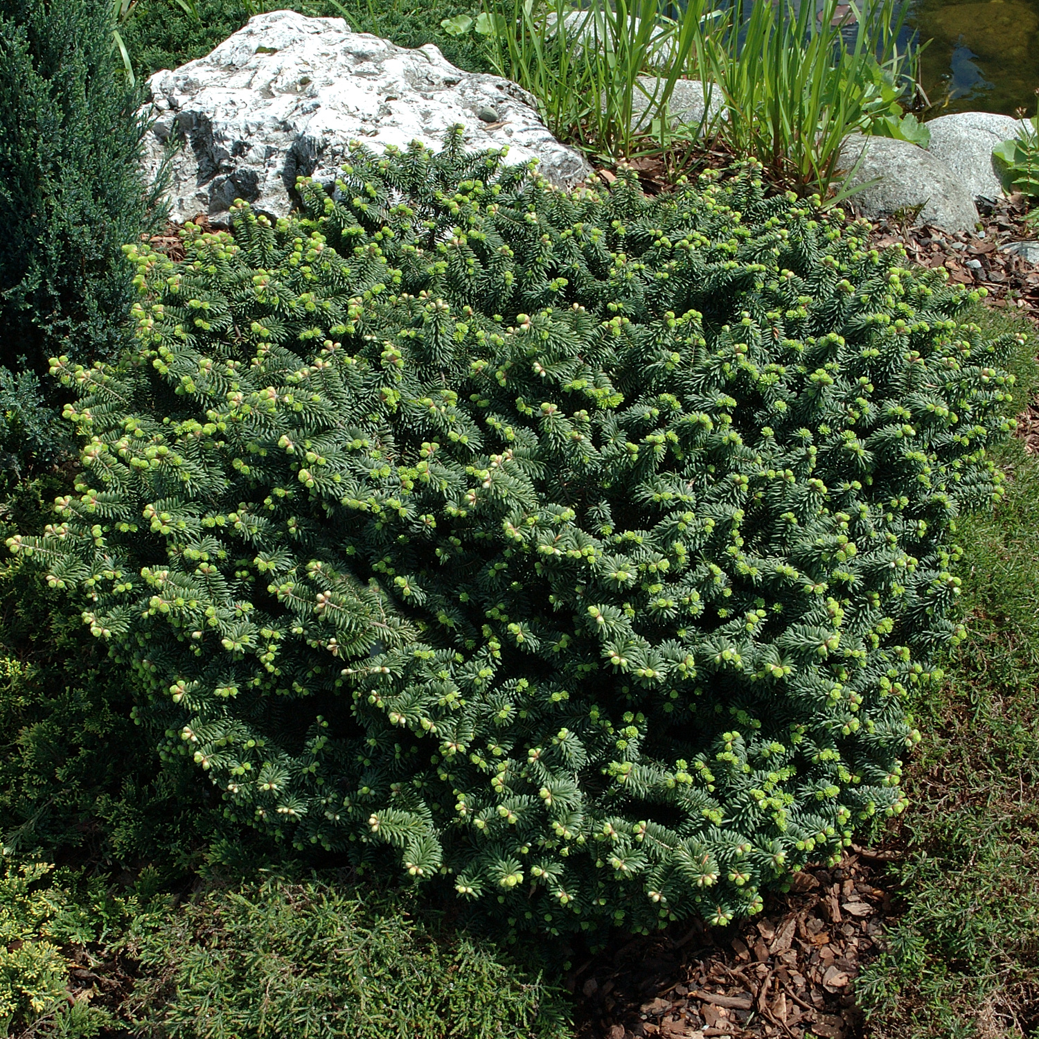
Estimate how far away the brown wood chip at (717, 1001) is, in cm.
305.3
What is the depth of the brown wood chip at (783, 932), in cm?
316.0
